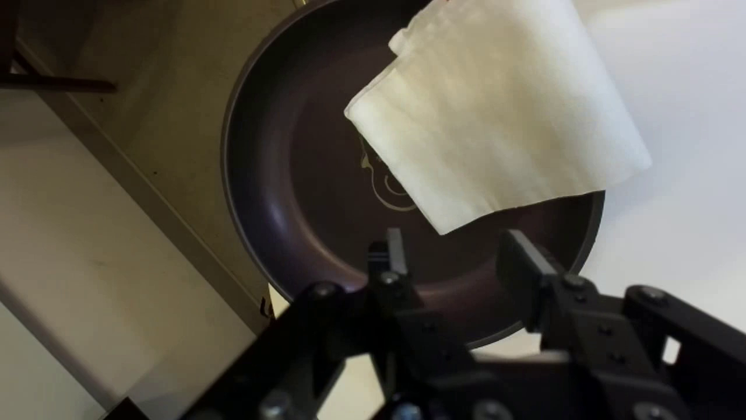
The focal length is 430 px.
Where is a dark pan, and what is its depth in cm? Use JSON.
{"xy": [317, 197], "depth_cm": 43.4}
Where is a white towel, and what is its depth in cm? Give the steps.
Location: (491, 115)
Endpoints: (385, 163), (598, 56)
Apparent size = sqrt((598 - 385)^2 + (163 - 56)^2) = 238 px
Physical size ≈ 17.2 cm
Depth = focal length * physical size / apparent size = 430 * 17.2 / 238 = 31.1 cm
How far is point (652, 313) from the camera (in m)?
0.114
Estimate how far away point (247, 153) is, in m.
0.408
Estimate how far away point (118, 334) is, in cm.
113.0
